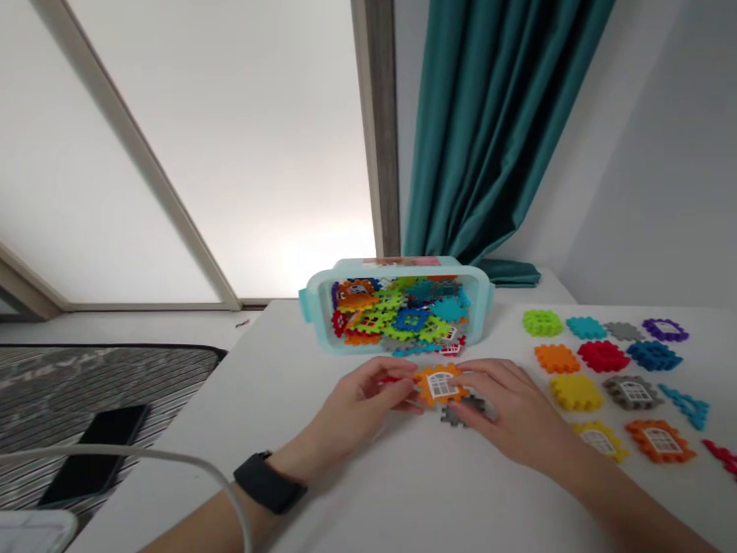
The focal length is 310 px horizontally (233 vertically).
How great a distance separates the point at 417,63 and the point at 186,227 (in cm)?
109.2

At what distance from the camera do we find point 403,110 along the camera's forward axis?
2.803 ft

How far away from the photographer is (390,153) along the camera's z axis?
92.6 centimetres

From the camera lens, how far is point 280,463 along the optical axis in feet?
0.92

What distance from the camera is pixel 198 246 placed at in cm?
143.3

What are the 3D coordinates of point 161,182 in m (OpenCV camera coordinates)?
(-0.669, -0.415, 1.174)

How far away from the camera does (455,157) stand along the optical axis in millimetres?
762

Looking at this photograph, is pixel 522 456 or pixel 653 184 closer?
pixel 522 456

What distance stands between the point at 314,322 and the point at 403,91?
0.85 meters

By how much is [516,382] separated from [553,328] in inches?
8.97

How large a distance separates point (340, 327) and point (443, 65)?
2.446ft

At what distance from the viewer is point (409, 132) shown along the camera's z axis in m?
0.90

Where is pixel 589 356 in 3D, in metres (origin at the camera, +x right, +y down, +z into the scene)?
(0.318, 0.154, 0.394)

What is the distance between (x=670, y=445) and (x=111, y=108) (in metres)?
1.52

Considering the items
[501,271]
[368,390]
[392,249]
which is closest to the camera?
[368,390]

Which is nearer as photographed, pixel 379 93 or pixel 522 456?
pixel 522 456

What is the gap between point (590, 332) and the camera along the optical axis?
45.0 cm

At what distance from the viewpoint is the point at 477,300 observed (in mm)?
415

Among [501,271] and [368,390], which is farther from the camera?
[501,271]

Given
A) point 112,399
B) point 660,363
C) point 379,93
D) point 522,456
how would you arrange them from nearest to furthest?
point 522,456
point 660,363
point 112,399
point 379,93

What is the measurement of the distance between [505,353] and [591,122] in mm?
966

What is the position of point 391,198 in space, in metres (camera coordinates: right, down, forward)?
(0.085, -0.349, 1.040)

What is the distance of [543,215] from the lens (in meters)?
1.02
